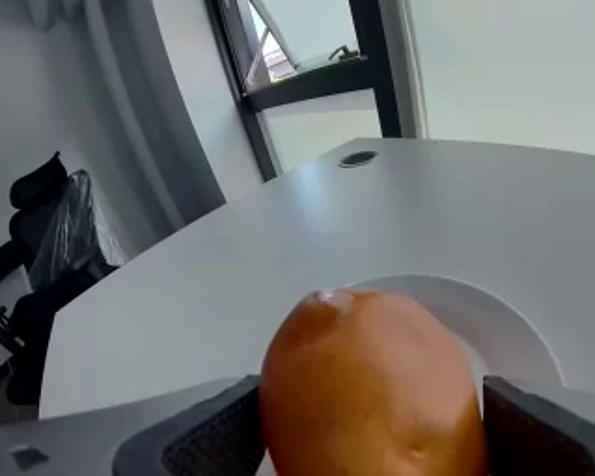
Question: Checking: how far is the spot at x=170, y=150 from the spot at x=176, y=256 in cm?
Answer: About 188.4 cm apart.

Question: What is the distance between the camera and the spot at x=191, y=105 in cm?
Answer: Approximately 130.9 cm.

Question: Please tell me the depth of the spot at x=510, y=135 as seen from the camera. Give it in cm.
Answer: Roughly 59.2 cm.

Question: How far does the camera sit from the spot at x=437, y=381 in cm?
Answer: Maybe 5.9 cm.

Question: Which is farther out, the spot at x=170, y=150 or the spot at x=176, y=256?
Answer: The spot at x=170, y=150.

